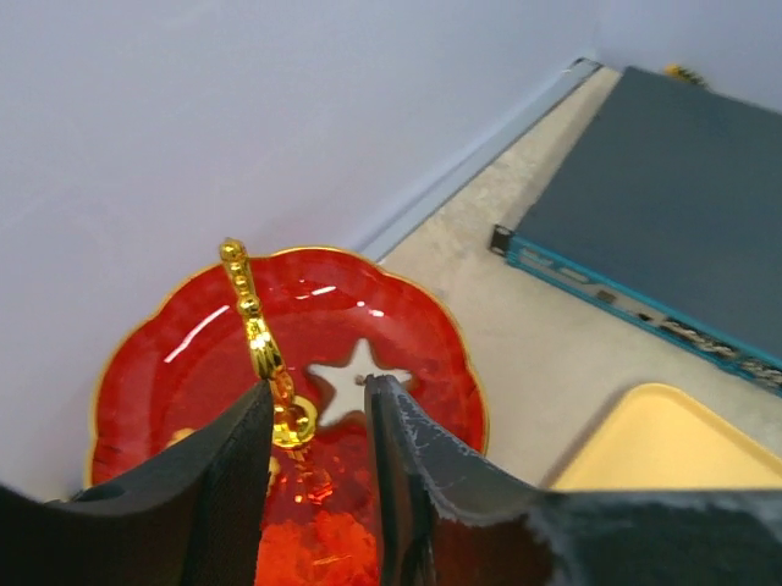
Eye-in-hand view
Q: Does moving the yellow tray at pixel 661,446 to where the white star biscuit at pixel 345,377 is mean moving it farther from the camera or closer to the camera?
A: closer
Q: Direction check: does moving the yellow tray at pixel 661,446 to the white star biscuit at pixel 345,377 mean going left or right in the image?
A: left
